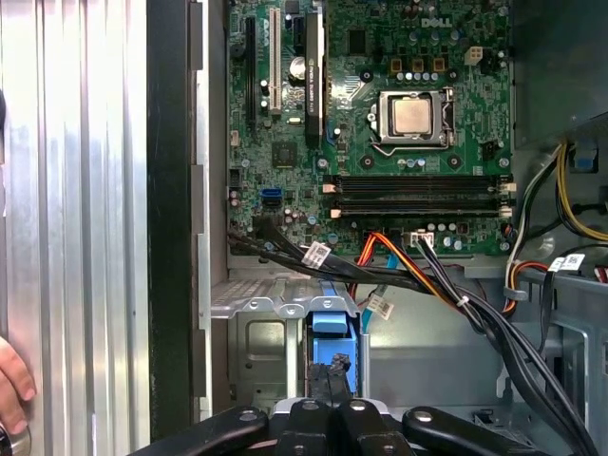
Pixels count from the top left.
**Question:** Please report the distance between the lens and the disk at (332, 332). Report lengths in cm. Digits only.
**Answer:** 18.7

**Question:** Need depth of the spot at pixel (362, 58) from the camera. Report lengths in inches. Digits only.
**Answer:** 12.9

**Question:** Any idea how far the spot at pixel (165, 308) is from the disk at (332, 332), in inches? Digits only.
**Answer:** 3.2

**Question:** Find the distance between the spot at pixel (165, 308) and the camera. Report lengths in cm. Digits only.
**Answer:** 16.7

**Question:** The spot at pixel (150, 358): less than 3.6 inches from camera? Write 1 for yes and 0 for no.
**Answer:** 0

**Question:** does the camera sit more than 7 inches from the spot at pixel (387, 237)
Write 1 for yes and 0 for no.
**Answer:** 1

